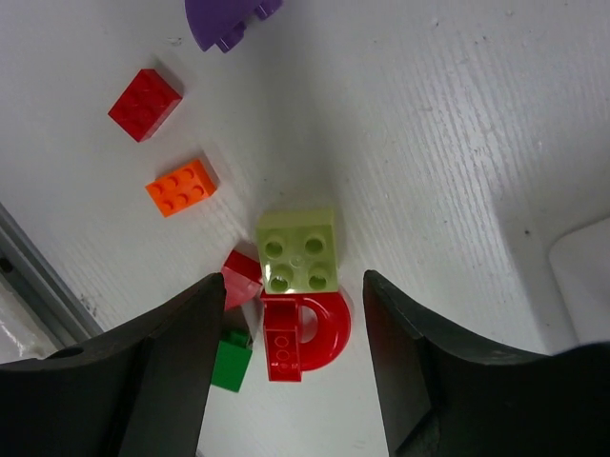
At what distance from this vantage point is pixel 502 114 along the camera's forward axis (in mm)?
143

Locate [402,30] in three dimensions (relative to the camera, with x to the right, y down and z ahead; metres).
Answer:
(0.034, -0.072, 0.135)

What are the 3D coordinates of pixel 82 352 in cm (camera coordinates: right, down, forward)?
(-4.5, 2.4, 7.4)

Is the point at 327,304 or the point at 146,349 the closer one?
the point at 146,349

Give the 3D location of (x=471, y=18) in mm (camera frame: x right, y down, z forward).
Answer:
(58, -75, 131)

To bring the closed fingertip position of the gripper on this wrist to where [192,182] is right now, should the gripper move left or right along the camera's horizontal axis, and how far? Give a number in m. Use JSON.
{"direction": "left", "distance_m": 0.042}

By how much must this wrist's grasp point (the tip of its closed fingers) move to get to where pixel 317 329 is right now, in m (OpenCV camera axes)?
(0.010, 0.028, 0.033)

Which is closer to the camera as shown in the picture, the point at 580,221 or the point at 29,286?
the point at 580,221

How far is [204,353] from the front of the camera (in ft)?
0.394

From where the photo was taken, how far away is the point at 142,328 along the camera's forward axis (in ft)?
0.296

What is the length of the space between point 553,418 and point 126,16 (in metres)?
0.171

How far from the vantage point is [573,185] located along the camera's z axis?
0.151 metres

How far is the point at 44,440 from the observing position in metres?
0.053

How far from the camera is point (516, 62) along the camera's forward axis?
5.33 inches

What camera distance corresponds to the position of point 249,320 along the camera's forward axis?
0.192 m

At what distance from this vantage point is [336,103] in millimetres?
147

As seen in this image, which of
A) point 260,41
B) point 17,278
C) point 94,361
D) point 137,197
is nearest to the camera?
point 94,361

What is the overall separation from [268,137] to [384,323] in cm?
8.8

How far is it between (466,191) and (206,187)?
109 mm

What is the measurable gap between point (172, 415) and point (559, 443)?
8.3 centimetres

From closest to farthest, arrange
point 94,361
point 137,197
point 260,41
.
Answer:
point 94,361
point 260,41
point 137,197

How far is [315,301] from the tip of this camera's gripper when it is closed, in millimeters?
30

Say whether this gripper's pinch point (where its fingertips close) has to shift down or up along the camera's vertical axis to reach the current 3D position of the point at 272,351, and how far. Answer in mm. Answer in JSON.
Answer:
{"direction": "down", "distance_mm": 38}

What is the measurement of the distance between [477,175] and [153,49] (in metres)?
0.138

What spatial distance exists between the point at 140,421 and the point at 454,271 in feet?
0.462

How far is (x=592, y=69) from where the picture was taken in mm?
134

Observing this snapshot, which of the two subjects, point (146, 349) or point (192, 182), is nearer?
point (146, 349)
